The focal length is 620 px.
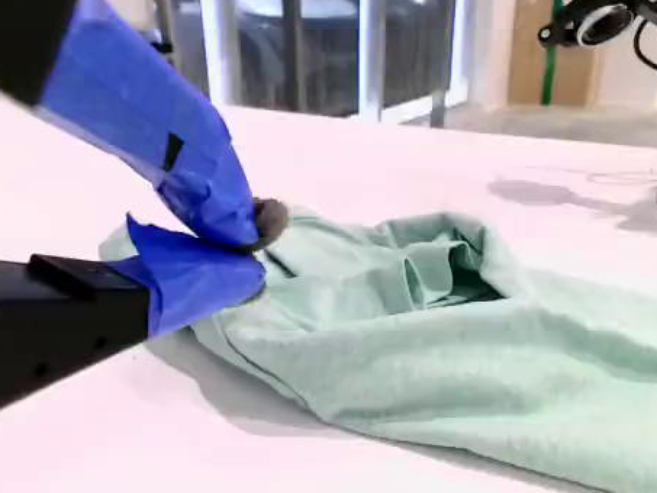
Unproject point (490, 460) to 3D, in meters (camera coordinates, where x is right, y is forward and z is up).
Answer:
(0.052, 0.198, -0.076)

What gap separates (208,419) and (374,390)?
61 mm

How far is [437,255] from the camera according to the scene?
296 mm

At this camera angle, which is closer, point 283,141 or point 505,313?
point 505,313

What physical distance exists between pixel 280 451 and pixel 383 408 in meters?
0.038

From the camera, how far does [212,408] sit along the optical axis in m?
0.226

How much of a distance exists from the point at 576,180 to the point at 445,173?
104 mm

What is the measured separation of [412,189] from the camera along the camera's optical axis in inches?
19.76

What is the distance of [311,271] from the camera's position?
11.61 inches

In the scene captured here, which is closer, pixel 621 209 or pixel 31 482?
pixel 31 482

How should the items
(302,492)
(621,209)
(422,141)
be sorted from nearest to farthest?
(302,492)
(621,209)
(422,141)

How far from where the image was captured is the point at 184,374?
246mm

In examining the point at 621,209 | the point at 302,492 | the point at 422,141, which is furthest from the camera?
the point at 422,141

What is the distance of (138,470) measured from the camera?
196mm

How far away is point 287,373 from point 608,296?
0.151 meters

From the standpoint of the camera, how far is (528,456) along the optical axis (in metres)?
0.191

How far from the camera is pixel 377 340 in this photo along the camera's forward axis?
0.207 m

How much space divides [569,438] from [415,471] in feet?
0.159

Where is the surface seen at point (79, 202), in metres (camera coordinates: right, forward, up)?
(-0.186, 0.470, 0.036)

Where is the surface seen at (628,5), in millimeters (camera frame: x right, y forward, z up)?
(183, 398, 161)

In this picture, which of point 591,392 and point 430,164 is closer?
point 591,392

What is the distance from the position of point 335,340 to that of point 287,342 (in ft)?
0.054

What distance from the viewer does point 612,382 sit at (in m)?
0.217
